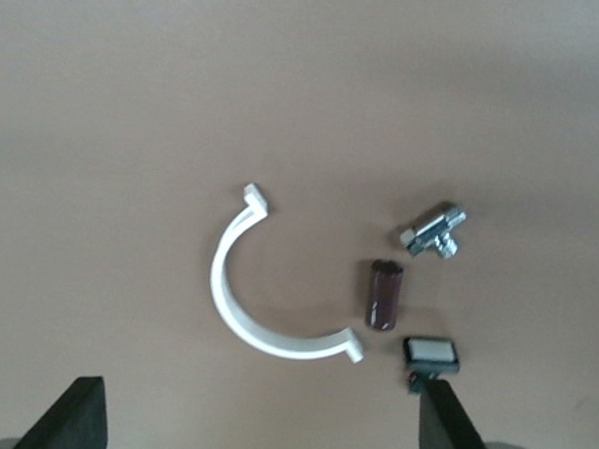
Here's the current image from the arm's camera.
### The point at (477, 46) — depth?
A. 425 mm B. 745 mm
A

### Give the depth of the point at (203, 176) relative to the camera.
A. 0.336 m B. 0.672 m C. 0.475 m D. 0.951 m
C

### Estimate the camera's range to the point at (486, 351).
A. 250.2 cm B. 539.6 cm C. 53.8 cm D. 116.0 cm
C

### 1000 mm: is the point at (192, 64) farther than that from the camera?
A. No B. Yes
A

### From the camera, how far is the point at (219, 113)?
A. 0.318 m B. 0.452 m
B

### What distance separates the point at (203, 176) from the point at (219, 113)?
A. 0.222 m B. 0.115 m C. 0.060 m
C

